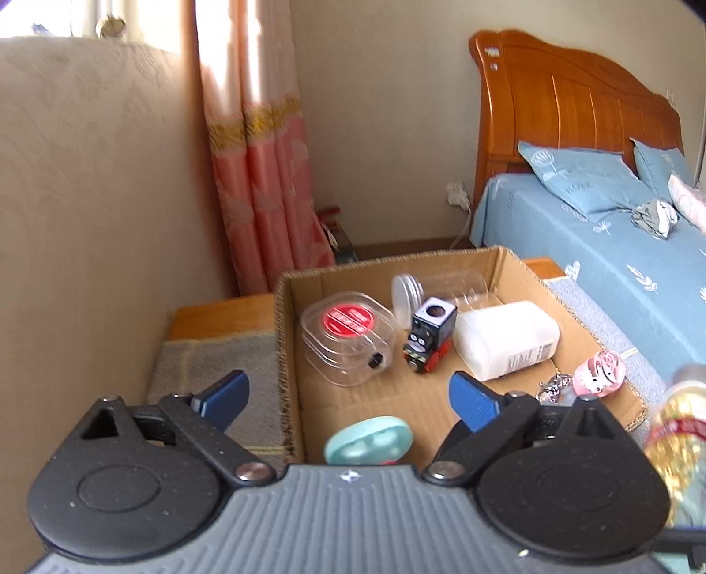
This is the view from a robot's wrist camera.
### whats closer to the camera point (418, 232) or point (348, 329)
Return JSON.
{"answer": "point (348, 329)"}

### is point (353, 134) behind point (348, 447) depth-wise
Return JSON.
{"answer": true}

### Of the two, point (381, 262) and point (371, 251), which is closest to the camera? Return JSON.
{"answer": "point (381, 262)"}

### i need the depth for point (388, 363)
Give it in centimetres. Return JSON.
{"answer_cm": 29.0}

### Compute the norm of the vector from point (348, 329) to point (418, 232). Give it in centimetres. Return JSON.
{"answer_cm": 129.4}

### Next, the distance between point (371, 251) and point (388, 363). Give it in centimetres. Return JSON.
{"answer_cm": 121.2}

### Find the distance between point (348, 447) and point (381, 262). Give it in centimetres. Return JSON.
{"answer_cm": 18.6}

